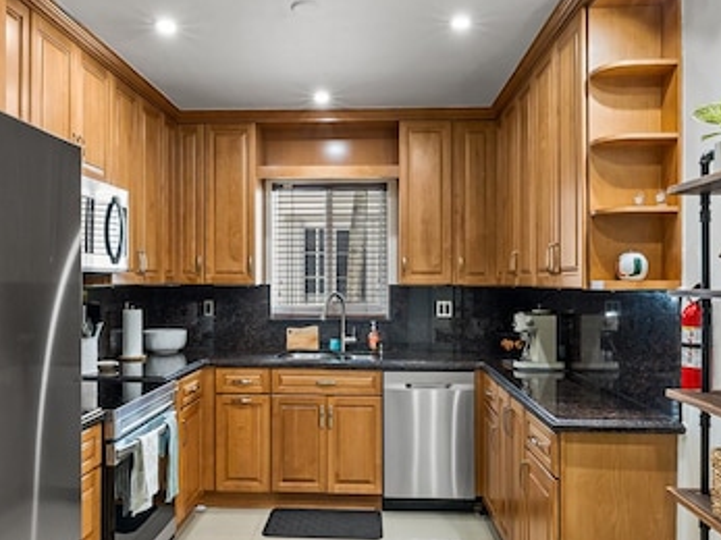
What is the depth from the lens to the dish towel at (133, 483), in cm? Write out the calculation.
Edges: (126, 451), (139, 514)
Actual size across the view ≈ 24.7 cm
Size in pixels = √((139 - 126)² + (514 - 451)²) = 64 px
Focal length ≈ 730 px
Distance from the camera = focal length · actual size / size in pixels = 730 · 24.7 / 64 = 281.7 cm
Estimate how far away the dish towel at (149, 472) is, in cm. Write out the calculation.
Edges: (146, 432), (151, 504)
Actual size across the view ≈ 29.7 cm
Size in pixels = √((151 - 146)² + (504 - 432)²) = 72 px
Distance from the camera = focal length · actual size / size in pixels = 730 · 29.7 / 72 = 301.1 cm
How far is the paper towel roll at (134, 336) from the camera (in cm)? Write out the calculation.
Edges: (132, 306), (132, 360)
Actual size across the view ≈ 31.8 cm
Size in pixels = 360 - 306 = 54 px
Distance from the camera = focal length · actual size / size in pixels = 730 · 31.8 / 54 = 429.9 cm
